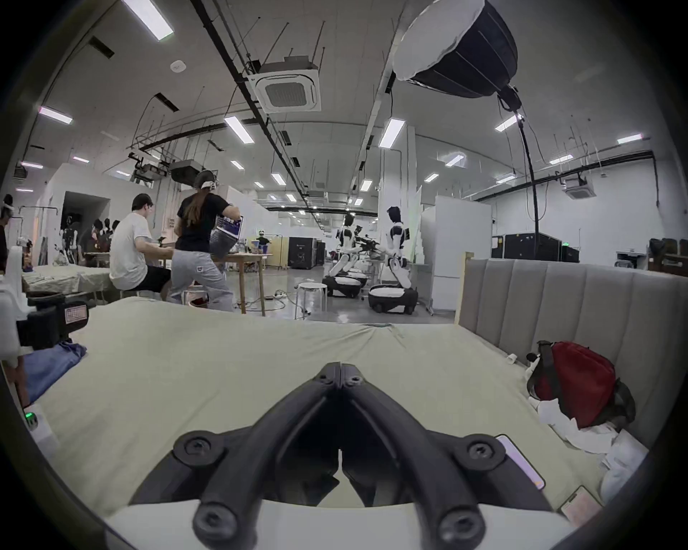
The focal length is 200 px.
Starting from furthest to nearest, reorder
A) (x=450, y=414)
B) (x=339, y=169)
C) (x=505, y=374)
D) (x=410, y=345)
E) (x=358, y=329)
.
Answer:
(x=339, y=169) → (x=358, y=329) → (x=410, y=345) → (x=505, y=374) → (x=450, y=414)

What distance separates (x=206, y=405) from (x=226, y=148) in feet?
29.13

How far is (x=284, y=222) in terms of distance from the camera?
777.2cm

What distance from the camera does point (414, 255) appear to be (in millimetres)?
3301

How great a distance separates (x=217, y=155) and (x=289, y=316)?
7.81 m

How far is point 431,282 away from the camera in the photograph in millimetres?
2864

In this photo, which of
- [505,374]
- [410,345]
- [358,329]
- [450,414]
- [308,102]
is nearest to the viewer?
[450,414]

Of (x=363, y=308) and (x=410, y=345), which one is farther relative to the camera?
(x=363, y=308)

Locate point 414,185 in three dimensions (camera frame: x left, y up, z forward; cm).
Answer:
(-205.8, 265.3, 542.5)

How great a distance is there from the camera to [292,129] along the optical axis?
17.997ft

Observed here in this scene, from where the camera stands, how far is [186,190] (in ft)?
18.14

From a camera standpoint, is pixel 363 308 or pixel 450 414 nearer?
pixel 450 414

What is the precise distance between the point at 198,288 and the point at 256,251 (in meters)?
0.82

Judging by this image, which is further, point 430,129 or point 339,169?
point 339,169

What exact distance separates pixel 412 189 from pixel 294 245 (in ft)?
15.11

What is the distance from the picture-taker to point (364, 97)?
3785 mm

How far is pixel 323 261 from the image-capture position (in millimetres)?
7994

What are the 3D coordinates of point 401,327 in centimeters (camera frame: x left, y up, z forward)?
(-26.2, -23.9, 89.6)

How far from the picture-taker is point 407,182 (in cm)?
541.2

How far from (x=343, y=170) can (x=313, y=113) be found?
11.066 feet

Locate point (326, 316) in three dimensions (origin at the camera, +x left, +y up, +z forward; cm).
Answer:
(22.1, -51.2, 251.2)

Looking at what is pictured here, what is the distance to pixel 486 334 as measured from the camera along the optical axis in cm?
69.4

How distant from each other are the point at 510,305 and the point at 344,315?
2.15 m
